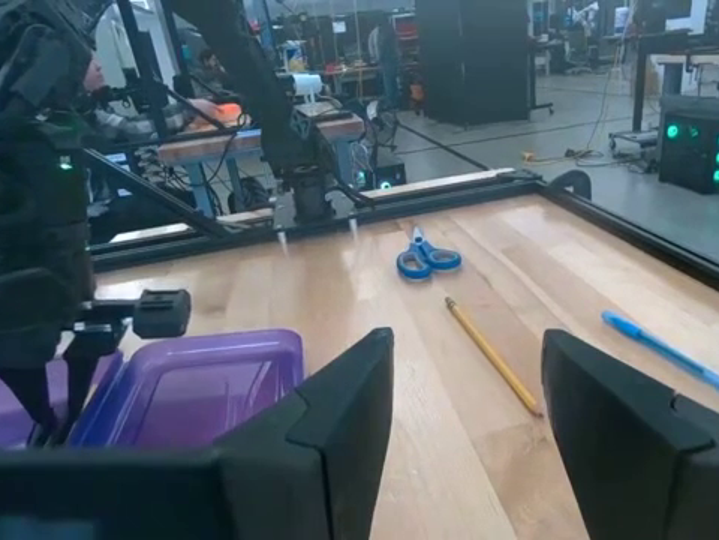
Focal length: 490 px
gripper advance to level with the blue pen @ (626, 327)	0.272 metres.
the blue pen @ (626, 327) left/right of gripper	Right.
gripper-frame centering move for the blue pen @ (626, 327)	Right by 0.158 metres, down by 0.134 metres.
